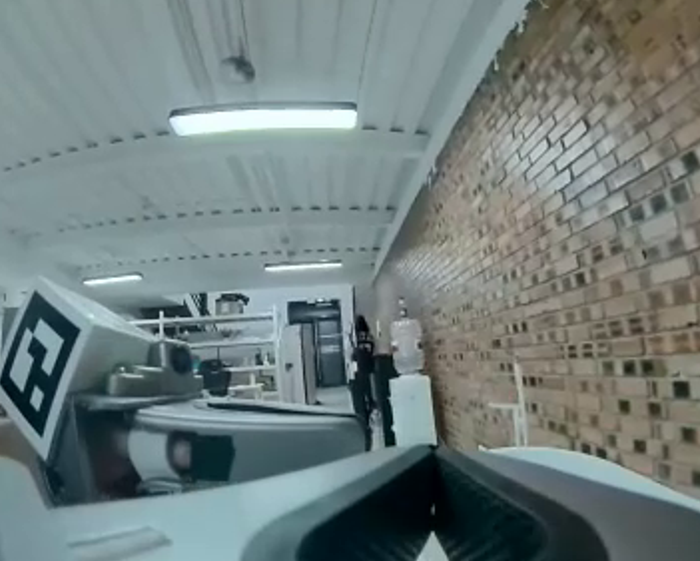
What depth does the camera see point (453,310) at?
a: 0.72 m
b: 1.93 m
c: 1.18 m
b
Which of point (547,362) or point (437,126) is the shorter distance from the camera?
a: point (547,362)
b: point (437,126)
a
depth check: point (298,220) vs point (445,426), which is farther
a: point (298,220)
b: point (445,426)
a
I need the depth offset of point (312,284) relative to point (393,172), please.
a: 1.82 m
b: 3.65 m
a
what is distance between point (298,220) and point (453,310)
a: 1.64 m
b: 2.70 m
b
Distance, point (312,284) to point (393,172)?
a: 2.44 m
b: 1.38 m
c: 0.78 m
a
